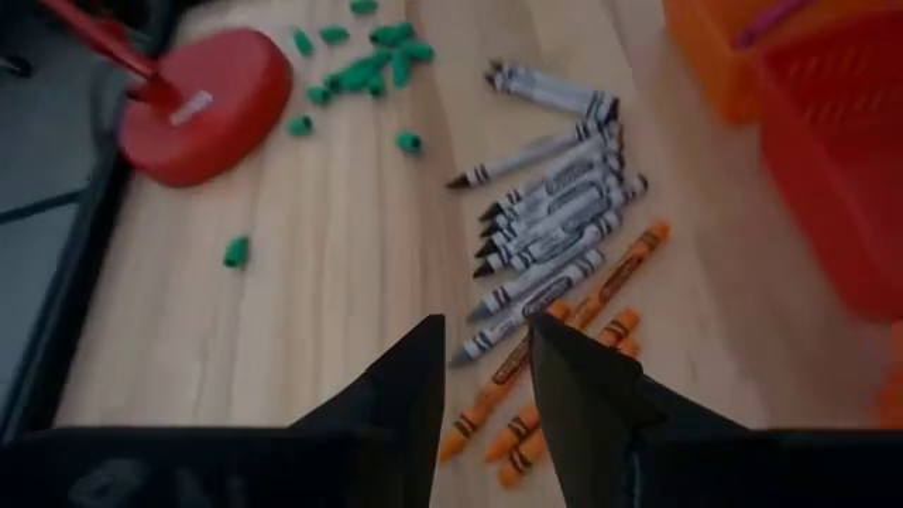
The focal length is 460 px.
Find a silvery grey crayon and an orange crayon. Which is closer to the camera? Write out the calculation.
Silvery grey crayon: pixel (553, 143), depth ≈ 25.6 cm
Orange crayon: pixel (618, 329), depth ≈ 20.2 cm
Depths: 20.2 < 25.6
Answer: orange crayon
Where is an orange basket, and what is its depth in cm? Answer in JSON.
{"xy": [707, 21], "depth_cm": 20.3}
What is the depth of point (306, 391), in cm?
23.9
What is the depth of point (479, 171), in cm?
26.0
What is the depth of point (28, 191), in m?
2.039
